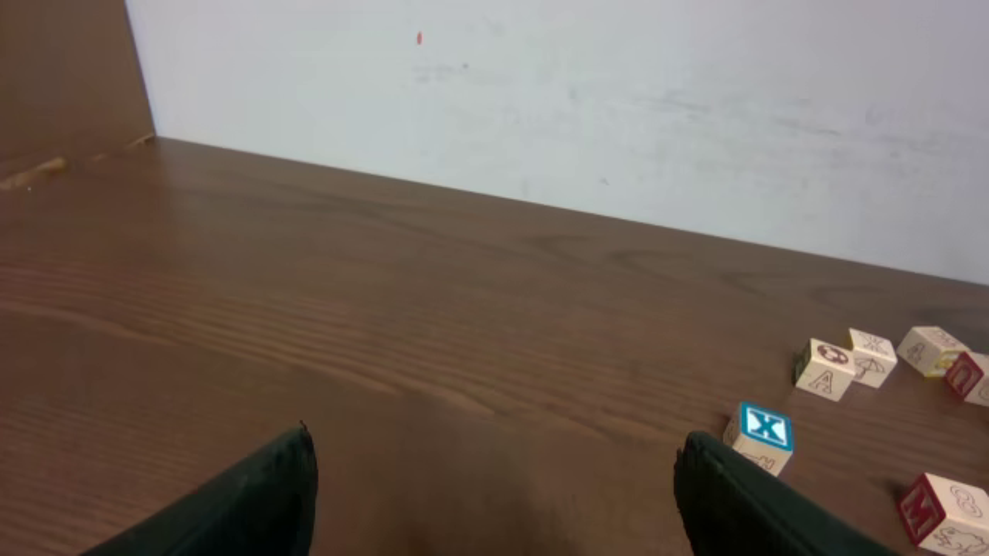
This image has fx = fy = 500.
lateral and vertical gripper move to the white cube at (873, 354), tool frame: 28.5 cm right, then 14.5 cm down
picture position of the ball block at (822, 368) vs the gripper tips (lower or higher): higher
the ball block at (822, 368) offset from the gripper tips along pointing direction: 22.8 cm
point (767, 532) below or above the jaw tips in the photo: below
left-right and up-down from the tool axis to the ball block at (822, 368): 23.7 cm right, then 14.6 cm down
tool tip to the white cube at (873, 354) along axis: 24.3 cm
